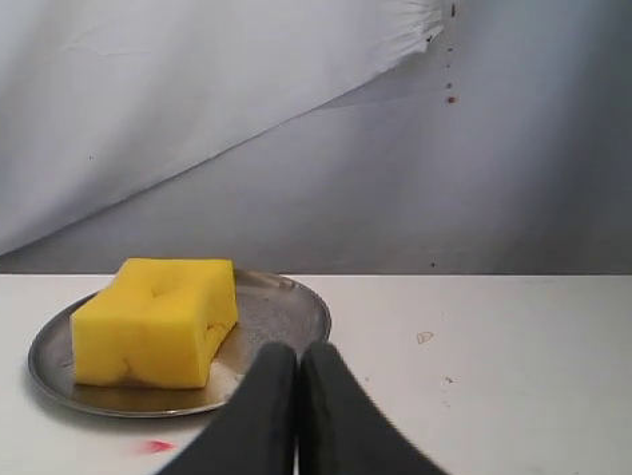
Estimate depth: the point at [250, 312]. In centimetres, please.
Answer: 65.4 cm
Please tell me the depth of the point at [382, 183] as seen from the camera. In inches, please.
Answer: 37.7 in
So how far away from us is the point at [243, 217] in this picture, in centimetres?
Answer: 99.7 cm
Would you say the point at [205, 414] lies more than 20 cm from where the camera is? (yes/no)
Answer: yes
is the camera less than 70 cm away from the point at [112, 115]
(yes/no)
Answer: no
